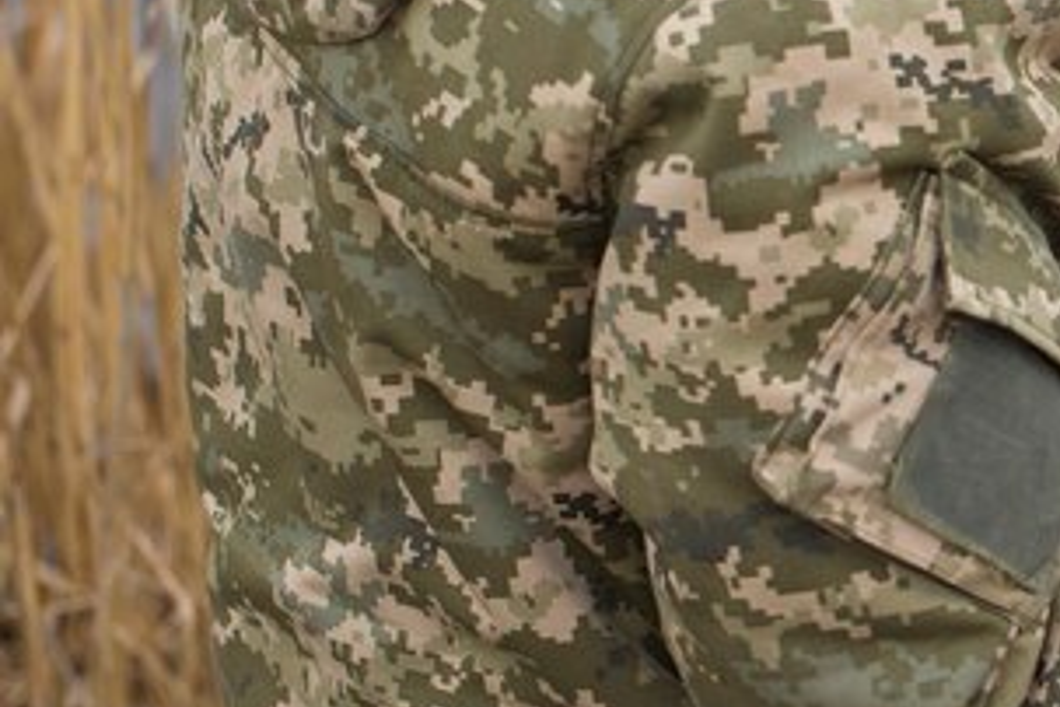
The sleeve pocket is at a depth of 1.99 m.
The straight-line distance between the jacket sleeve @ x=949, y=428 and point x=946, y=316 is 0.05 m.
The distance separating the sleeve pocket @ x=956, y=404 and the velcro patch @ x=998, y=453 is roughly 0.03 m.
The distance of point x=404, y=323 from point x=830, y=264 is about 0.23 m.
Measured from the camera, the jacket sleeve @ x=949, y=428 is 1.99 m away.
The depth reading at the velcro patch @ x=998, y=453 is 2.00 m.
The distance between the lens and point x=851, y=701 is 1.99 m.
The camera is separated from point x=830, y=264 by 1.95 m.
